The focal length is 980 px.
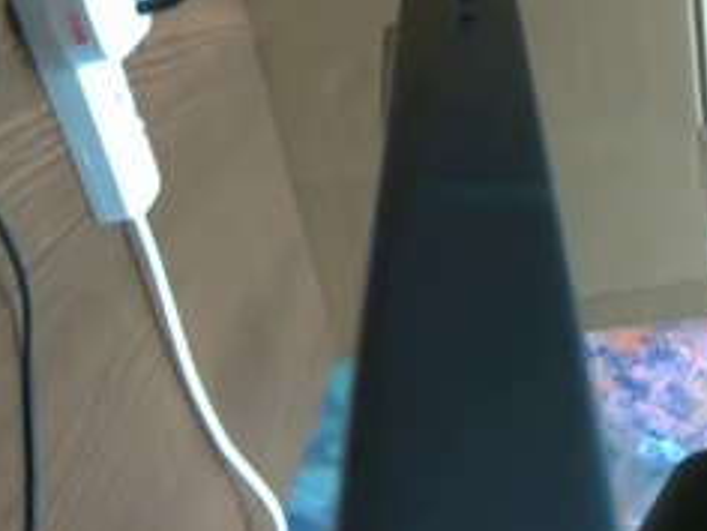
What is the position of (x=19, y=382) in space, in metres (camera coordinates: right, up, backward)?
(-0.173, -0.061, -0.534)

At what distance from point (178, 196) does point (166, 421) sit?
17.2 centimetres

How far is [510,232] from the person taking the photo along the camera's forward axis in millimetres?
81

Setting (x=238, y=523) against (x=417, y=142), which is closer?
(x=417, y=142)

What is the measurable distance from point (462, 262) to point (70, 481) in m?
0.532

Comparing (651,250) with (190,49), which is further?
(651,250)

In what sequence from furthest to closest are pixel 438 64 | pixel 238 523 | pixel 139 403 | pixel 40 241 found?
pixel 238 523 > pixel 139 403 > pixel 40 241 > pixel 438 64

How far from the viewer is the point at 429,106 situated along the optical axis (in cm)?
9.9

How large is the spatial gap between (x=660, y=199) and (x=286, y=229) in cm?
38.4

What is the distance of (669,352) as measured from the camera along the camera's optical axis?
1.058 metres

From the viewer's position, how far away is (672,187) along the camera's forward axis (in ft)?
3.176

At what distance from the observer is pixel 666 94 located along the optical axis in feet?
3.039

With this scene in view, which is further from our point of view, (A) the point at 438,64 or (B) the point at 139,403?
(B) the point at 139,403

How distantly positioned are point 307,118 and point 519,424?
3.158 ft

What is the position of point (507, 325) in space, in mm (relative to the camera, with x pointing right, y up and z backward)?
(11, -4, -71)

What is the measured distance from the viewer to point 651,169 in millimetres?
963

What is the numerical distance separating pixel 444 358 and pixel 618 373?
106.1 centimetres

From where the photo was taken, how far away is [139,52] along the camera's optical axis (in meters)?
0.726

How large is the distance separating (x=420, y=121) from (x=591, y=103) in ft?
2.918

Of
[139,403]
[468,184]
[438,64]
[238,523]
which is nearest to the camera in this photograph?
[468,184]

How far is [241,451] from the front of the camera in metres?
0.804

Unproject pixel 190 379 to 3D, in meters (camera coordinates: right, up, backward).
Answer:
(-0.115, -0.081, -0.720)

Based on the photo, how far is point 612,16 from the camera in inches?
35.47
